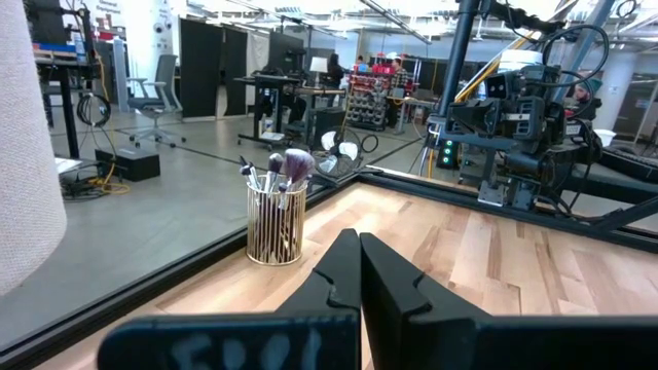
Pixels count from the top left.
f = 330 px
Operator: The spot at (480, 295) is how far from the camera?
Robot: 0.338 m
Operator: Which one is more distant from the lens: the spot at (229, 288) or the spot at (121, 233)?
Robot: the spot at (121, 233)
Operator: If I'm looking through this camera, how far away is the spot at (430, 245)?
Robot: 0.416 m
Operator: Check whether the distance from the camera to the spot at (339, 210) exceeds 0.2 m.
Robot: yes
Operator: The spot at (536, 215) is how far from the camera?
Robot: 0.507 m
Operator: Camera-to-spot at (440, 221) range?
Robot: 0.472 m
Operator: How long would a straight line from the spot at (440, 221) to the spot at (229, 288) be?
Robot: 0.299 m
